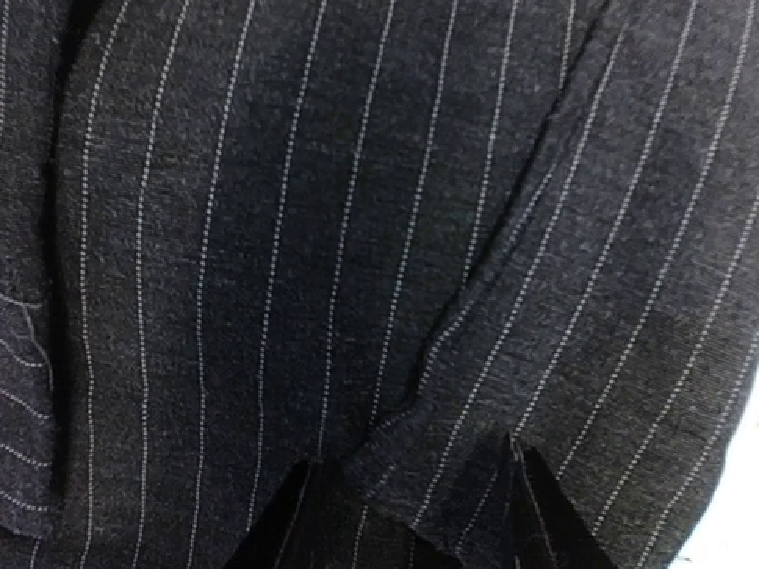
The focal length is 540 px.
TCP to the cloth at (440, 465) along tool axis: 0.009 m
side shift to align with the cloth at (440, 465): 0.008 m to the right
